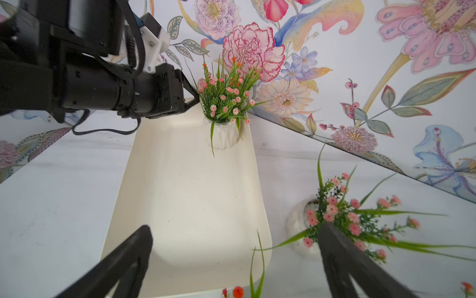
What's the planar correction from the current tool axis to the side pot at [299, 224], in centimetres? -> 10.7 to the right, 14.4 down
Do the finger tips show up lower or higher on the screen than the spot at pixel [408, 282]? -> higher
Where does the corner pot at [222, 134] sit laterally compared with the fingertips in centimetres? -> 2.5 to the left
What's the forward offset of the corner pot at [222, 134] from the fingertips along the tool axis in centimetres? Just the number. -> 28.2
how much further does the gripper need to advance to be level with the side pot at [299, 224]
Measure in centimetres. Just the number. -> 12.6
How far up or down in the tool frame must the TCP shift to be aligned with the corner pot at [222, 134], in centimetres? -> 6.4 down
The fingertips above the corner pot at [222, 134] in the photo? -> no
